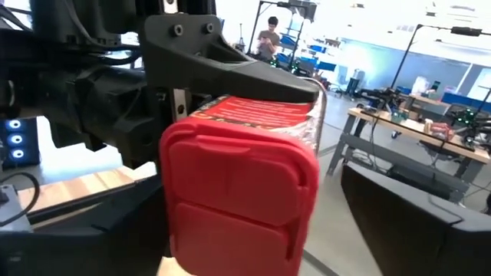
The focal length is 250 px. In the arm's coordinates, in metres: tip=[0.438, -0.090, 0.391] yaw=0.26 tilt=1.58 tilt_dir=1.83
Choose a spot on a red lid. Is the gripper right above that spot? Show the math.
Red lid: at (238, 200)
Where the gripper would land: (267, 179)
Error right in the picture ≈ -0.014 m
Error up in the picture ≈ -0.033 m
Picture right, in the arm's axes = (cos(yaw), sin(yaw)) = (cos(0.26), sin(0.26)) = (0.966, 0.257)
Picture up, in the arm's axes = (-sin(yaw), cos(yaw)) = (-0.257, 0.966)
Move = error right * picture right + error up * picture up = -0.014 * (0.966, 0.257) + (-0.033) * (-0.257, 0.966) = (-0.005, -0.035) m
New position = tip + move = (0.438, -0.090) + (-0.005, -0.035) = (0.433, -0.125) m
Distance to move = sqrt((-0.005)^2 + (-0.035)^2) = 0.035 m
Lined up (within 0.02 m)? 0.035 >= 0.02, so no
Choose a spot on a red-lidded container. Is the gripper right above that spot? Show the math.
Red-lidded container: at (264, 107)
Where the gripper would land: (267, 179)
Error right in the picture ≈ -0.009 m
Error up in the picture ≈ -0.003 m
Picture right, in the arm's axes = (cos(yaw), sin(yaw)) = (cos(0.26), sin(0.26)) = (0.966, 0.257)
Picture up, in the arm's axes = (-sin(yaw), cos(yaw)) = (-0.257, 0.966)
Move = error right * picture right + error up * picture up = -0.009 * (0.966, 0.257) + (-0.003) * (-0.257, 0.966) = (-0.008, -0.005) m
New position = tip + move = (0.438, -0.090) + (-0.008, -0.005) = (0.430, -0.095) m
Distance to move = sqrt((-0.008)^2 + (-0.005)^2) = 0.009 m
Lined up (within 0.02 m)? 0.009 < 0.02, so yes
